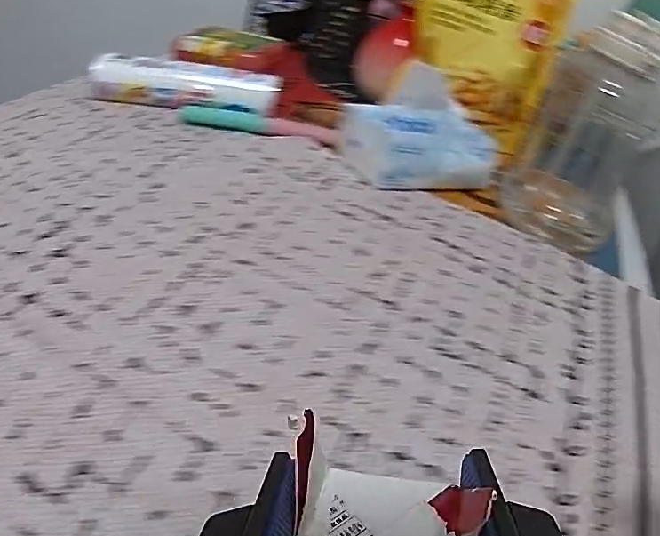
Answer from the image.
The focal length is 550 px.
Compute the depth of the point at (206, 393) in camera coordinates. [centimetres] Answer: 26.4 centimetres.
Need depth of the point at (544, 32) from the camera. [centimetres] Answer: 56.6 centimetres.
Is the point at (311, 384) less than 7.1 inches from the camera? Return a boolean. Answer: False
